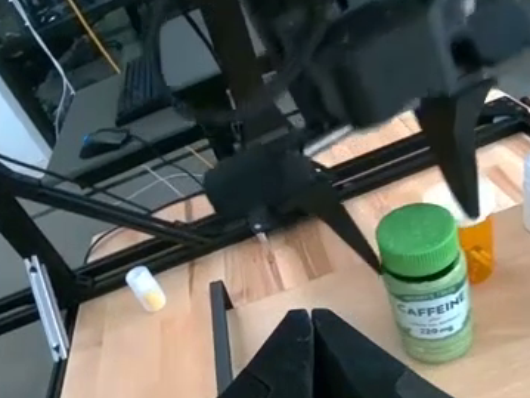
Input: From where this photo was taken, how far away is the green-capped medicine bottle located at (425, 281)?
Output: 26.1 cm
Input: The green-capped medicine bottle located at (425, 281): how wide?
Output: 4.5 cm
